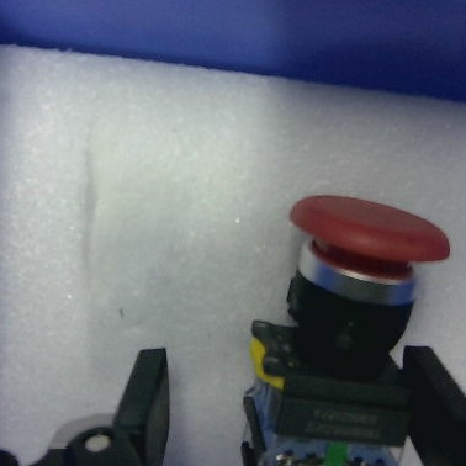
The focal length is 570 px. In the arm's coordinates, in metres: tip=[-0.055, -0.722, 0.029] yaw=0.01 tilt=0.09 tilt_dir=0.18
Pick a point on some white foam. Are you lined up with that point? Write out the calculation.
White foam: at (88, 243)
Going straight down, the gripper lands at: (283, 377)
Gap right in the image ≈ -0.053 m
Gap up in the image ≈ 0.040 m
Image right, in the arm's axes = (cos(yaw), sin(yaw)) = (cos(0.01), sin(0.01)) = (1.000, 0.010)
Image up, in the arm's axes = (-sin(yaw), cos(yaw)) = (-0.010, 1.000)
Move = gap right × image right + gap up × image up = -0.053 × (1.000, 0.010) + 0.040 × (-0.010, 1.000) = (-0.053, 0.039) m
Goal = tip + move = (-0.055, -0.722) + (-0.053, 0.039) = (-0.108, -0.683) m
Distance to move = √((-0.053)² + 0.039²) = 0.066 m
Lined up (within 0.02 m)? 0.066 ≥ 0.02, so no
